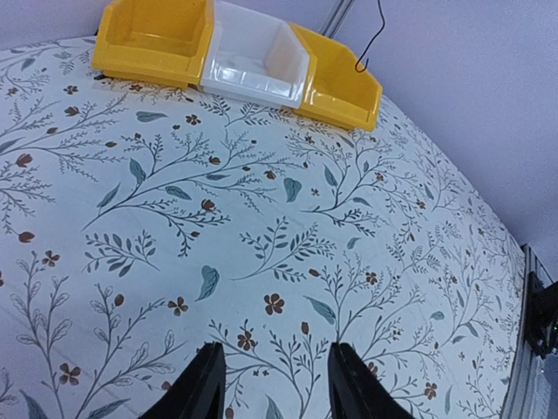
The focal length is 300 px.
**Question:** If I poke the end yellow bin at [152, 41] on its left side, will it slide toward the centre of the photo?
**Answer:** yes

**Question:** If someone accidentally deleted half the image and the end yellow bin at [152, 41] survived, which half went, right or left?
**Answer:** right

